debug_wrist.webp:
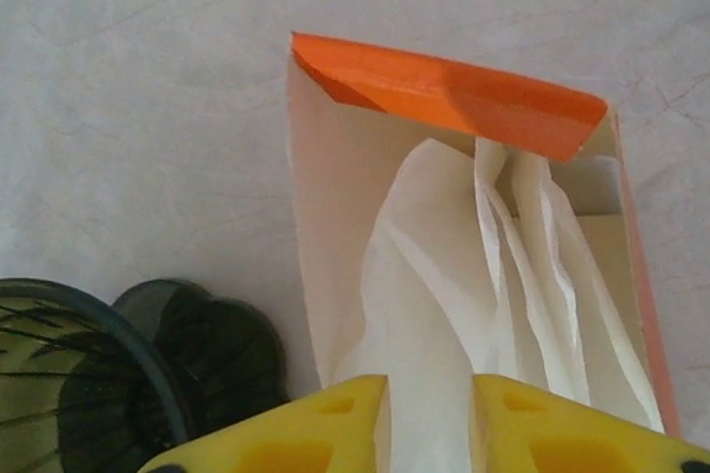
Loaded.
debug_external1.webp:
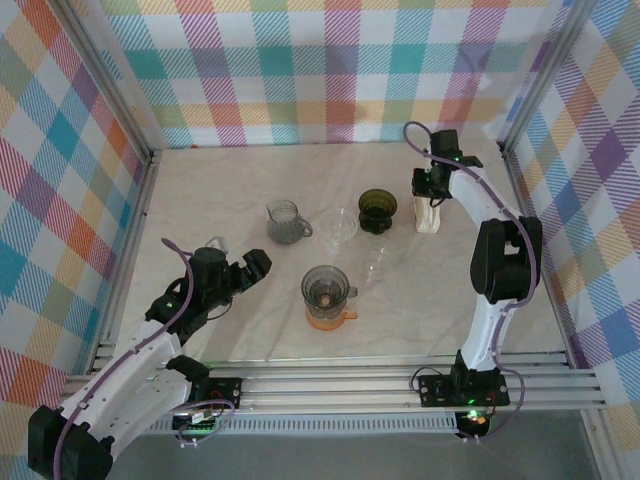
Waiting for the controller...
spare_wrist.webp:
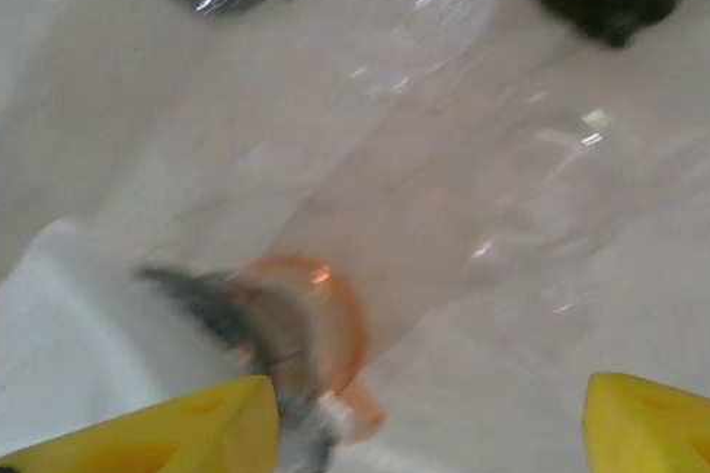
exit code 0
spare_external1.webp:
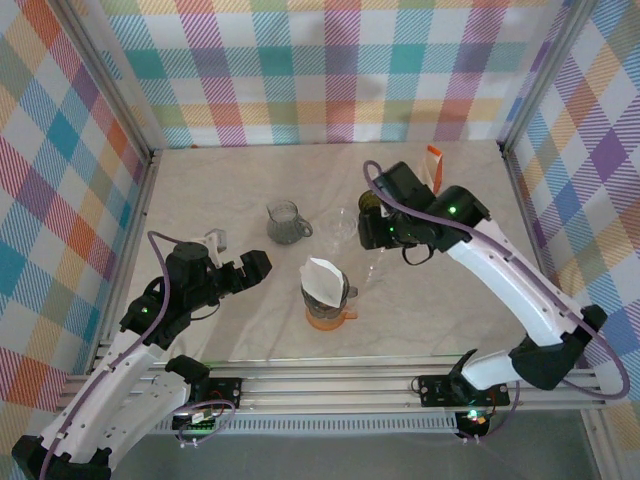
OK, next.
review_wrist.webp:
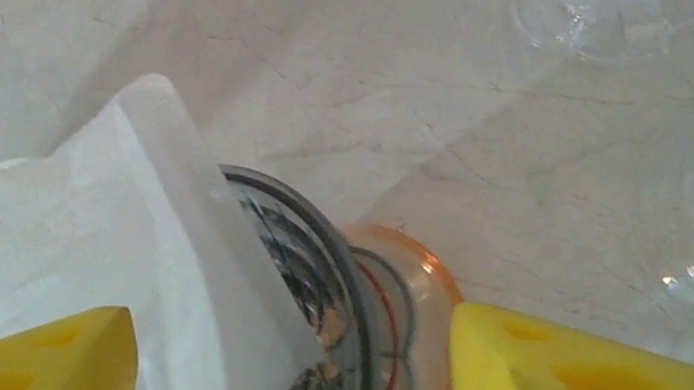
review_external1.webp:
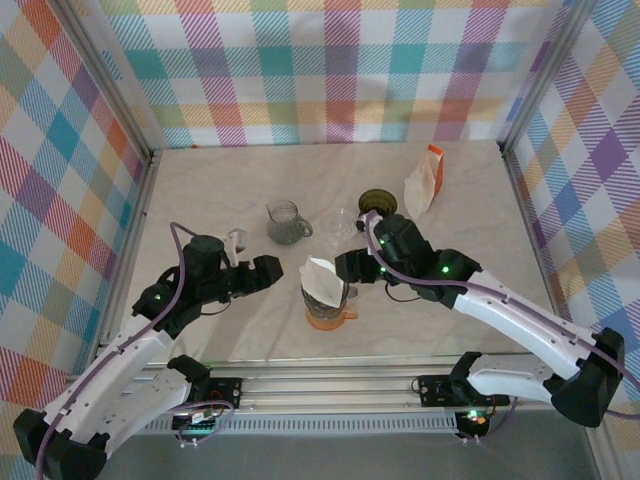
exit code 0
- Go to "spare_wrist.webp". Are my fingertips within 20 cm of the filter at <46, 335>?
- yes
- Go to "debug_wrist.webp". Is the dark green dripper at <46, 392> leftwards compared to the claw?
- yes
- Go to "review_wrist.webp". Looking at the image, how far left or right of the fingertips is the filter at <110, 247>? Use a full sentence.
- With respect to the gripper tips, the lateral displacement of the filter at <110, 247> is 4.5 cm left.
